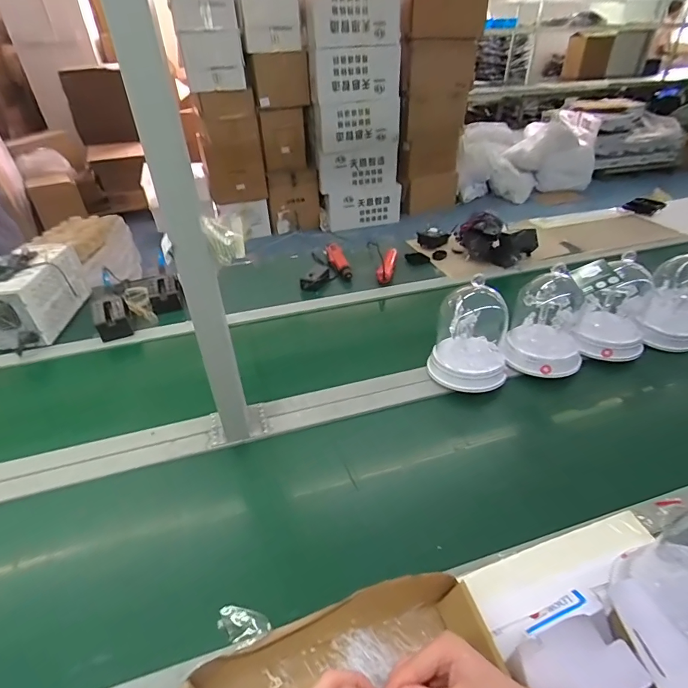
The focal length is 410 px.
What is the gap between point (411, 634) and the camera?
1.571ft

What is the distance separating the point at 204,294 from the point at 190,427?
0.298 m

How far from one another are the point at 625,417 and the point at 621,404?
6.2 cm

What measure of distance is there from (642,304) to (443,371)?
45.5 centimetres

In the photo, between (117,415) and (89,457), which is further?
(117,415)

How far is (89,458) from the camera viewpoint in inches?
28.17

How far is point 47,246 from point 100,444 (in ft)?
2.063

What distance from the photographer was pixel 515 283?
1.259 metres

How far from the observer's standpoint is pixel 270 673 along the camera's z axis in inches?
17.49

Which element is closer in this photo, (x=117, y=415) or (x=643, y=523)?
(x=643, y=523)

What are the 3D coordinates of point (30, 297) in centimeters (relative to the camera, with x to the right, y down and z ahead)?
(-69.2, -10.3, 90.9)

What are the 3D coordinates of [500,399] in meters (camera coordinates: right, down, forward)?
(0.337, 0.119, 0.884)

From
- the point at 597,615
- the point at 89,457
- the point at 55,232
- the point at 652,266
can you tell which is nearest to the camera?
the point at 597,615

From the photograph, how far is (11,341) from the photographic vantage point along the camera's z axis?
0.927m

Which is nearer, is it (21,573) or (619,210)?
(21,573)

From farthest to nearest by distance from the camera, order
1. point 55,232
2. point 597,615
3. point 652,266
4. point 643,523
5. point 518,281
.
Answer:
point 652,266
point 55,232
point 518,281
point 643,523
point 597,615

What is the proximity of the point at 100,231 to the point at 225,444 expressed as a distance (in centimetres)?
110.2

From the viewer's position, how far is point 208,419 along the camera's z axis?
756mm

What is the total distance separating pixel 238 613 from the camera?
1.647 ft

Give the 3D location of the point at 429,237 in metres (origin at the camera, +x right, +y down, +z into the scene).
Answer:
(0.265, -0.332, 1.278)

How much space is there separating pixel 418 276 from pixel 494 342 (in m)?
0.483

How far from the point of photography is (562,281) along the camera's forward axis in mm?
786

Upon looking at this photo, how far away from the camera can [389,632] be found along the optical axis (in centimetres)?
47.0
